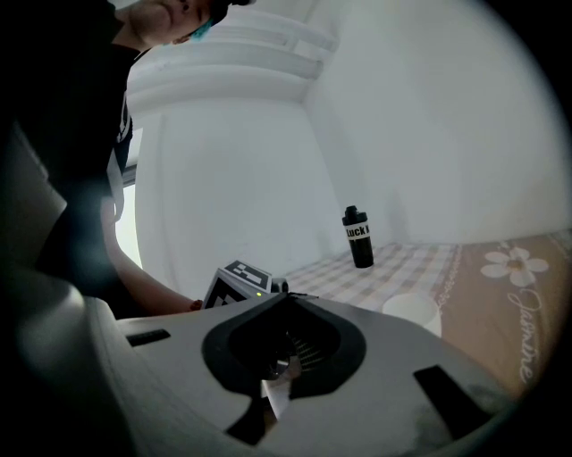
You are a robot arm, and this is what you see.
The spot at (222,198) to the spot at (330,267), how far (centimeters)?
55.6 cm
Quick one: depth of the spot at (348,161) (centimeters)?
64.4 cm
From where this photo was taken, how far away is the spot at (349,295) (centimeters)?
29.3 cm
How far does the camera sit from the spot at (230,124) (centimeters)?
62.0 cm
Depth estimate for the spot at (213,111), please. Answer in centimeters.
59.1 cm
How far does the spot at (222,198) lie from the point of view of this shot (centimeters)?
57.2 cm
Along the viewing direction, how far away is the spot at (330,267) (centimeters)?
52.9 cm
